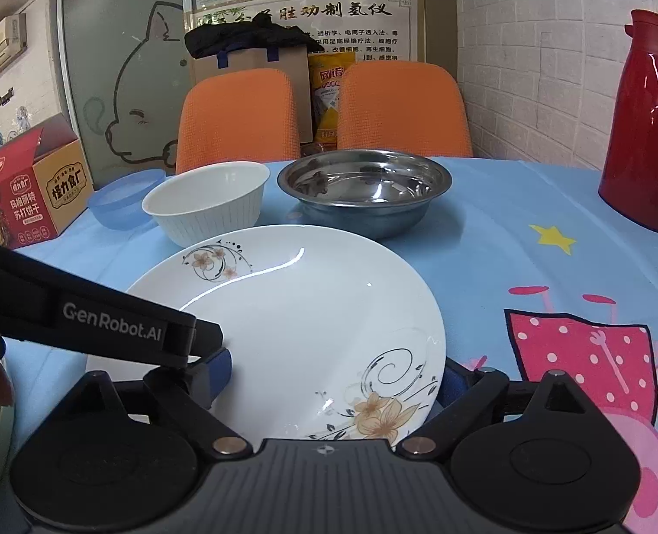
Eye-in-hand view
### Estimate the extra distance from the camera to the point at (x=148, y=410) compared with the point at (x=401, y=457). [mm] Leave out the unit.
22

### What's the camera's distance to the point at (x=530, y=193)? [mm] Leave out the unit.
322

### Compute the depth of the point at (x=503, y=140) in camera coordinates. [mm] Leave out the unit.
818

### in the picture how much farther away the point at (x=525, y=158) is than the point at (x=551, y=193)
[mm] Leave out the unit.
386

